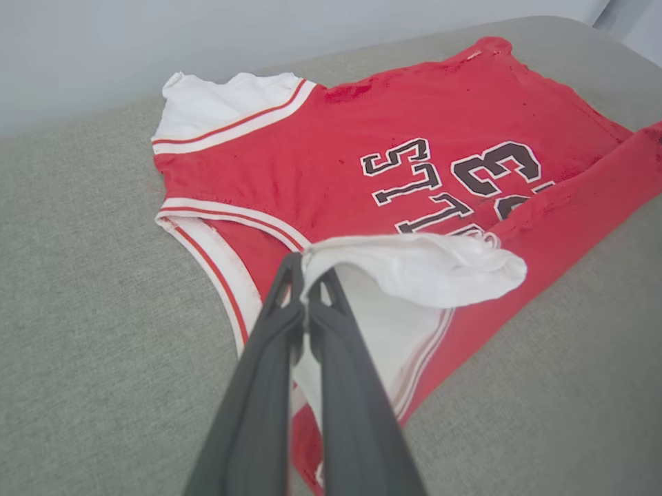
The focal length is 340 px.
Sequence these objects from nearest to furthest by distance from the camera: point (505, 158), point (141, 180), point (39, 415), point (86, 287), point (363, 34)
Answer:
point (39, 415), point (86, 287), point (141, 180), point (505, 158), point (363, 34)

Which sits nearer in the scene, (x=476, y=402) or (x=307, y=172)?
(x=476, y=402)

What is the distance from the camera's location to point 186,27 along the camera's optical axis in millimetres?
440

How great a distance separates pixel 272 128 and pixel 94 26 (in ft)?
0.982

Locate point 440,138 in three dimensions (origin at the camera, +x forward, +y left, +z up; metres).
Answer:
(0.315, -0.103, 0.104)

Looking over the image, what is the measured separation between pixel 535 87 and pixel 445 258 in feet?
1.203

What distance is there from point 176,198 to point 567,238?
0.304 m

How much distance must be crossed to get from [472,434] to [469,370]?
0.118 ft

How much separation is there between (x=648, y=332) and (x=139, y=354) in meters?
0.355

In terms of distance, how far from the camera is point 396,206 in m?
0.267

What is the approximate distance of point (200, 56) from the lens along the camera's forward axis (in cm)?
47.7

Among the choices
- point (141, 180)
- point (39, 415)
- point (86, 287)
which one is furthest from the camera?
point (141, 180)

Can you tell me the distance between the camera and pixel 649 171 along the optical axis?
31.7 centimetres

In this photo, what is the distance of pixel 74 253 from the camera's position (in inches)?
8.93

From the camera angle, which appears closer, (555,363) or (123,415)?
(123,415)

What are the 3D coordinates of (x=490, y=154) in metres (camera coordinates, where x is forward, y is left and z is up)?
(0.309, -0.147, 0.086)

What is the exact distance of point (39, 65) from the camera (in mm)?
385

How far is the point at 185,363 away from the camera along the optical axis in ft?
0.644

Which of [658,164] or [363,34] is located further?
[363,34]

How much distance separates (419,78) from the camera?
0.370 metres

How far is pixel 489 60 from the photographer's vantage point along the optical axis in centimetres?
40.5

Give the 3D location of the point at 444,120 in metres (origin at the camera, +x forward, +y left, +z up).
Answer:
(0.331, -0.112, 0.127)

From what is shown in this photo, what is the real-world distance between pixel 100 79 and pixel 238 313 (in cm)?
43.2
